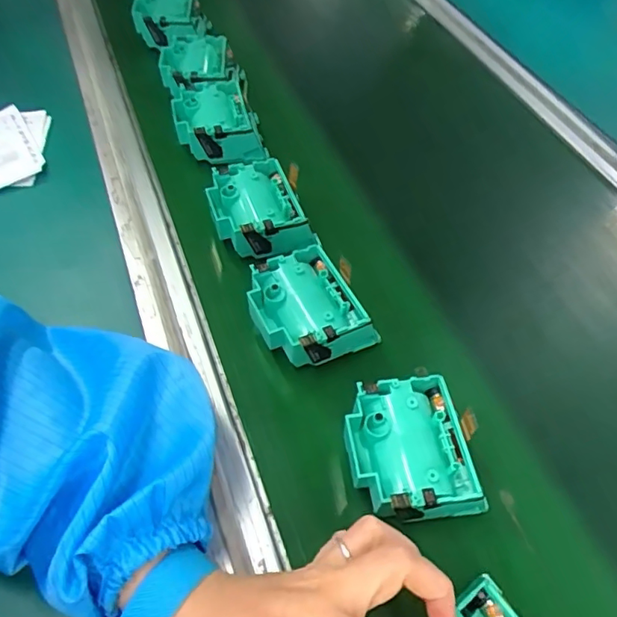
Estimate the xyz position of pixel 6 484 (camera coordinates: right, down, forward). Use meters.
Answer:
(-0.143, 0.083, 0.252)

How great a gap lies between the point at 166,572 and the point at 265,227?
24.1 centimetres

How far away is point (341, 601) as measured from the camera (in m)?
0.22

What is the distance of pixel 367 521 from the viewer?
250mm

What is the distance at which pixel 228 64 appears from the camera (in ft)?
1.86

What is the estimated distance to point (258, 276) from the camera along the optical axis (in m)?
0.37

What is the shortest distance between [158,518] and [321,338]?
5.58 inches

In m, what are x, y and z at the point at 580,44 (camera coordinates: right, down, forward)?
(0.669, -0.648, 1.307)

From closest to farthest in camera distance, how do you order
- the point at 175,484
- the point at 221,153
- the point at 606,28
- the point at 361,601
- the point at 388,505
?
1. the point at 361,601
2. the point at 175,484
3. the point at 388,505
4. the point at 221,153
5. the point at 606,28

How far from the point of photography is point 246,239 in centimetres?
39.9

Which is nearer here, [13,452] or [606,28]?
[13,452]

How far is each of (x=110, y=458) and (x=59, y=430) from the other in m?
0.05

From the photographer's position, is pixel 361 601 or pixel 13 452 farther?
pixel 13 452

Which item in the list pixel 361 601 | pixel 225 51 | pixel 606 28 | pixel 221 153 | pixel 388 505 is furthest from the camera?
pixel 606 28

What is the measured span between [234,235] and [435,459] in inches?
8.51

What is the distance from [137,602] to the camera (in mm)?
234

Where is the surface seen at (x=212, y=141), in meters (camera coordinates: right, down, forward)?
(-0.085, -0.149, 0.474)

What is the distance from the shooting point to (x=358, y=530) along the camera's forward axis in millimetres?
248

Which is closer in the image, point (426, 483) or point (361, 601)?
point (361, 601)

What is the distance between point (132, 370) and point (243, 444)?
0.09m

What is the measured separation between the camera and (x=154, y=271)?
410mm

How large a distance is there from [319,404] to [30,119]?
0.41m

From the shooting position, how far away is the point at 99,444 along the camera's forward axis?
0.786 ft
